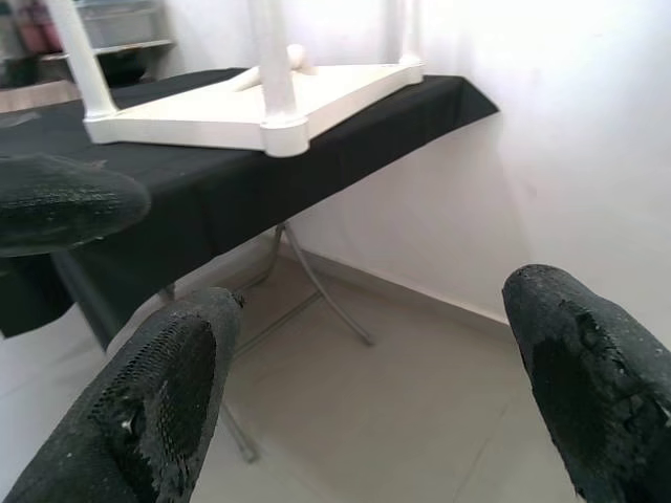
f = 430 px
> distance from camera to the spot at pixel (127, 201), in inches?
5.0 in.
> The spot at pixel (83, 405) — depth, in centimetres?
6.3 cm.
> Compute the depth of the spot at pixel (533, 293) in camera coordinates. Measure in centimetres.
8.8 cm.
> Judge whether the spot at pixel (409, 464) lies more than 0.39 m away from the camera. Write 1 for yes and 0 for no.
1
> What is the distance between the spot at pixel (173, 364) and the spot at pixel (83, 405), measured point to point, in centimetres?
1.3 cm.
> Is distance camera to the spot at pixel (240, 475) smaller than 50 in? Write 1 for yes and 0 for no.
1
